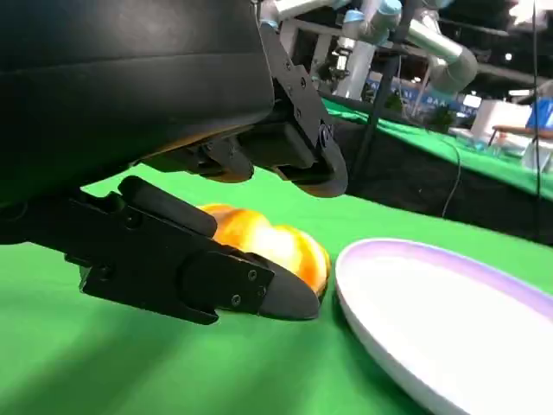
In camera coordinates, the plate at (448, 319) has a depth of 9.3 in.
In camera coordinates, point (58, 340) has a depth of 5.9 in.
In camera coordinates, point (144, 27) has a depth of 2.4 in.
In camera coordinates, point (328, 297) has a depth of 9.1 in.
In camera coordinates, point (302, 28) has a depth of 183.7 in.
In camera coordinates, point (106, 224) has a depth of 3.2 in.
